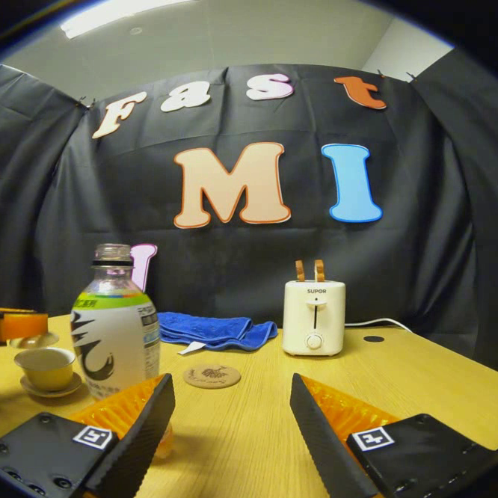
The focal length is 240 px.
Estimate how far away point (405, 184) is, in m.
0.599
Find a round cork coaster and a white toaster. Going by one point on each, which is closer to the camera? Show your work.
Round cork coaster: at (211, 376), depth ≈ 37.9 cm
White toaster: at (314, 318), depth ≈ 44.9 cm
Comparison: 37.9 < 44.9
Closer to the camera: round cork coaster
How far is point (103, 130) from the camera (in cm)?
81.7
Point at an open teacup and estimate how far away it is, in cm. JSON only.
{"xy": [44, 366], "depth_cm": 19.9}
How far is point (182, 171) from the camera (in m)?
0.768
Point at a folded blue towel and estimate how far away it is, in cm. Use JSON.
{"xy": [216, 330], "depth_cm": 63.0}
